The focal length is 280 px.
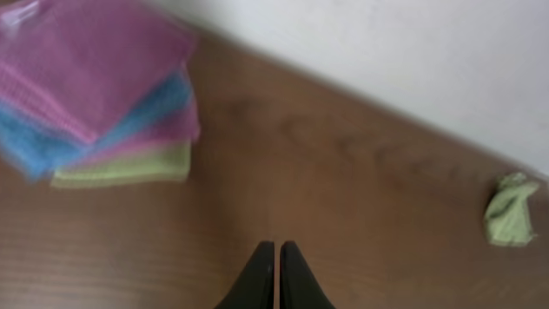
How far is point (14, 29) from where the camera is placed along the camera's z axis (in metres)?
0.226

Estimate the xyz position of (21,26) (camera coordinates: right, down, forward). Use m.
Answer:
(-0.205, -0.104, 0.228)

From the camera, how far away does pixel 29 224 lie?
27.8 centimetres

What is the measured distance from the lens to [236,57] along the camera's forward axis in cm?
42.3

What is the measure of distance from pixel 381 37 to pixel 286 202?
0.285 meters

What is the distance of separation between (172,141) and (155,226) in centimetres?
10.6

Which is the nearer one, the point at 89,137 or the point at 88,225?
the point at 89,137

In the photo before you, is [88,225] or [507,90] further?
[507,90]

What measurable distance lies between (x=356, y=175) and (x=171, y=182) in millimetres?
310

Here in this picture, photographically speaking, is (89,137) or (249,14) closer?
(89,137)

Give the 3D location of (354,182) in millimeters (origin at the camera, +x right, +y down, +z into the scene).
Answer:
(141, 50, 494)

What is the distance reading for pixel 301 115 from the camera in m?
0.463

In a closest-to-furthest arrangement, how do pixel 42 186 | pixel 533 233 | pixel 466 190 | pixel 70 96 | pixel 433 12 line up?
pixel 70 96
pixel 42 186
pixel 433 12
pixel 466 190
pixel 533 233

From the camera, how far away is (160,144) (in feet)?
0.988

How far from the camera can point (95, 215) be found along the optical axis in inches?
12.02

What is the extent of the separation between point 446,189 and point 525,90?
0.780ft

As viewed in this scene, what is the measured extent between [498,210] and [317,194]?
1.721 ft

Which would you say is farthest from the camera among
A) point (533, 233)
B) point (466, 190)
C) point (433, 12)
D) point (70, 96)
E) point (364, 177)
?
point (533, 233)

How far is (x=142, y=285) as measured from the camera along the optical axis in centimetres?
31.5

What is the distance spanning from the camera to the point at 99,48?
0.250 meters

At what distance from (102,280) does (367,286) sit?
0.390 m

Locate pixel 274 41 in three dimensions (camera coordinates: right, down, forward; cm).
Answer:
(0.1, -18.0, 44.8)

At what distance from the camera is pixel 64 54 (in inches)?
9.32
